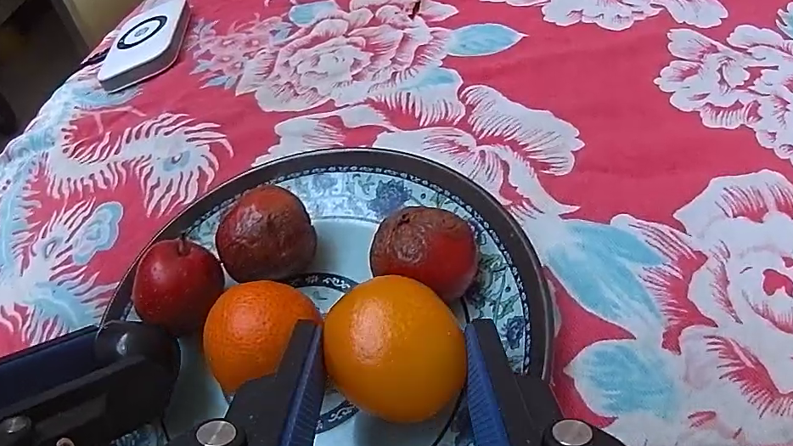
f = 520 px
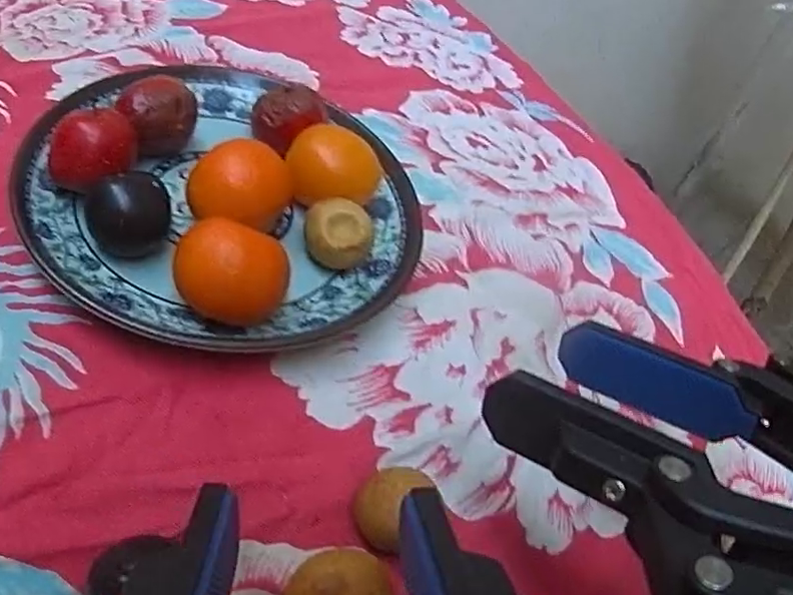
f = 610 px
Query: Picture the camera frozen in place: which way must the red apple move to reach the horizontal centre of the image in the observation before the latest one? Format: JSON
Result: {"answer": "right"}
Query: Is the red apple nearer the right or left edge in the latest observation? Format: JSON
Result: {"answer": "left"}
